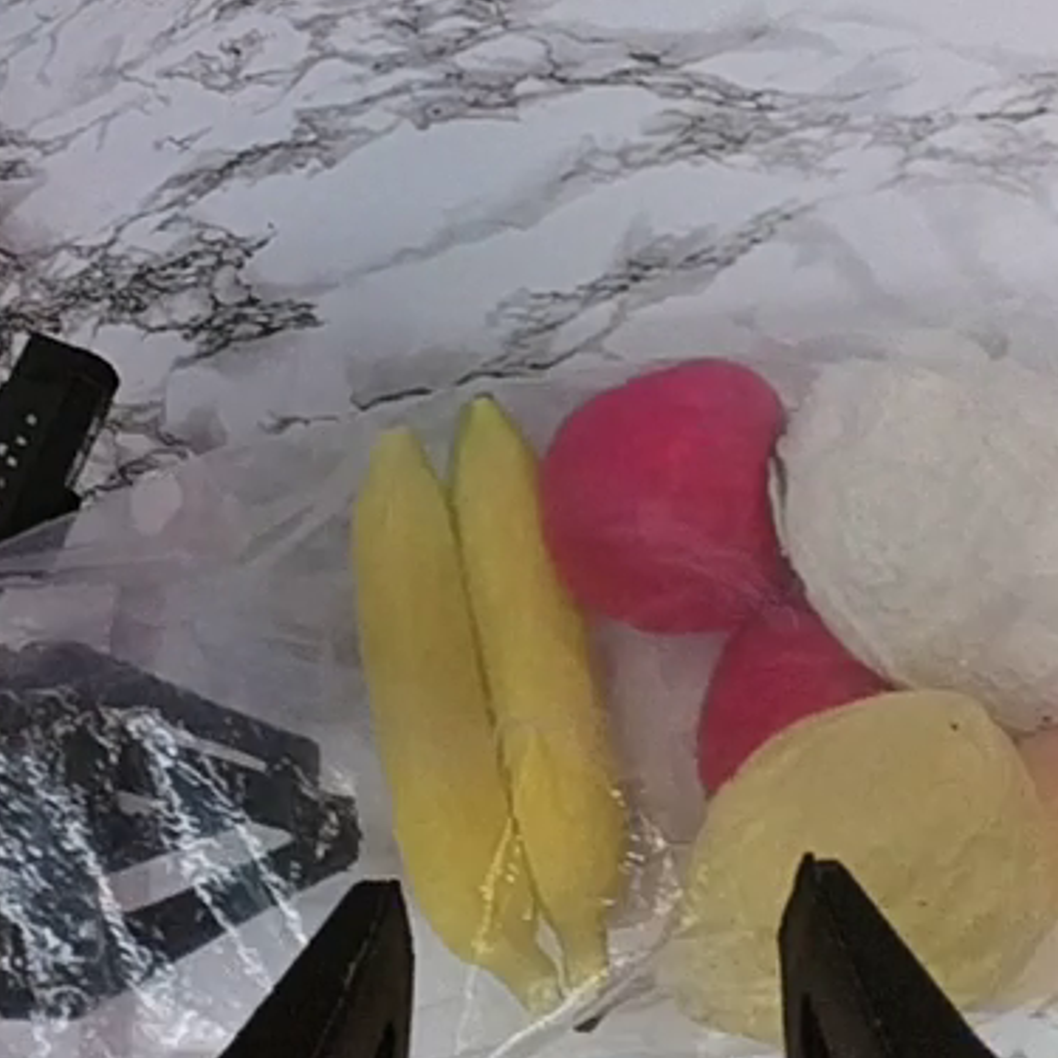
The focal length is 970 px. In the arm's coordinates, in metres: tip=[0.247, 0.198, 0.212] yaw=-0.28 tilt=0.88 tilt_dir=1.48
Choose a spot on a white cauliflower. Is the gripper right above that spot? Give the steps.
White cauliflower: at (969, 540)
Spot straight below the gripper: (683, 870)
Offset right in the image: about 0.062 m
Offset up in the image: about 0.066 m
Image right, in the arm's axes = (cos(yaw), sin(yaw)) = (cos(-0.28), sin(-0.28)) = (0.961, -0.276)
Image up, in the arm's axes = (-sin(yaw), cos(yaw)) = (0.276, 0.961)
Move = offset right * image right + offset up * image up = 0.062 * (0.961, -0.276) + 0.066 * (0.276, 0.961) = (0.078, 0.046) m
New position = tip + move = (0.247, 0.198) + (0.078, 0.046) = (0.325, 0.244) m
Distance to move = sqrt(0.078^2 + 0.046^2) = 0.091 m
Lined up (within 0.02 m)? 0.091 >= 0.02, so no
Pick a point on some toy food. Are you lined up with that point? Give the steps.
Toy food: at (907, 788)
Spot straight below the gripper: (683, 870)
Offset right in the image: about 0.040 m
Offset up in the image: about 0.013 m
Image right, in the arm's axes = (cos(yaw), sin(yaw)) = (cos(-0.28), sin(-0.28)) = (0.961, -0.276)
Image up, in the arm's axes = (-sin(yaw), cos(yaw)) = (0.276, 0.961)
Move = offset right * image right + offset up * image up = 0.040 * (0.961, -0.276) + 0.013 * (0.276, 0.961) = (0.042, 0.001) m
New position = tip + move = (0.247, 0.198) + (0.042, 0.001) = (0.289, 0.199) m
Distance to move = sqrt(0.042^2 + 0.001^2) = 0.042 m
Lined up (within 0.02 m)? 0.042 >= 0.02, so no
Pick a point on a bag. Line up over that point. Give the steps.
Bag: at (568, 653)
Spot straight below the gripper: (683, 870)
Offset right in the image: about -0.039 m
Offset up in the image: about 0.054 m
Image right, in the arm's axes = (cos(yaw), sin(yaw)) = (cos(-0.28), sin(-0.28)) = (0.961, -0.276)
Image up, in the arm's axes = (-sin(yaw), cos(yaw)) = (0.276, 0.961)
Move = offset right * image right + offset up * image up = -0.039 * (0.961, -0.276) + 0.054 * (0.276, 0.961) = (-0.023, 0.063) m
New position = tip + move = (0.247, 0.198) + (-0.023, 0.063) = (0.224, 0.261) m
Distance to move = sqrt((-0.023)^2 + 0.063^2) = 0.067 m
Lined up before moving (within 0.02 m)? 0.067 >= 0.02, so no
